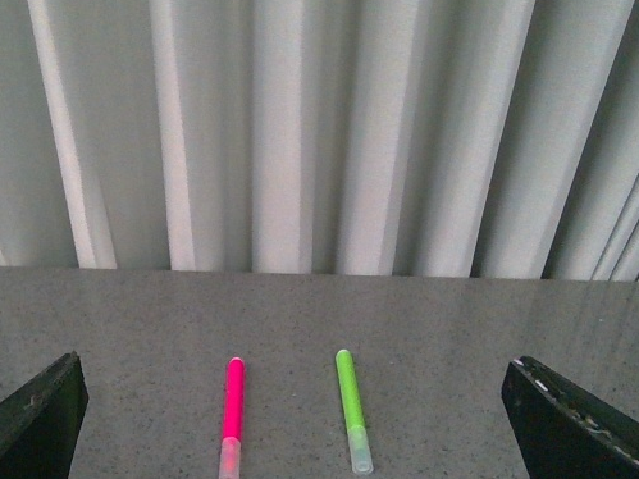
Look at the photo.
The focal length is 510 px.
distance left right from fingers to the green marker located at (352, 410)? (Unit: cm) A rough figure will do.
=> 8cm to the right.
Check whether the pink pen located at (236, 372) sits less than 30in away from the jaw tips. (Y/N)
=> Y.
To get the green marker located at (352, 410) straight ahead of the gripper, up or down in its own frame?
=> Down.
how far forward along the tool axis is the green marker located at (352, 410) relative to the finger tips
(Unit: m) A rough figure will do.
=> ~0.23m.
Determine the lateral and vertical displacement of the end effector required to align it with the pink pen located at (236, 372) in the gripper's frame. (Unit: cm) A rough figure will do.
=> 2cm to the left and 25cm down.
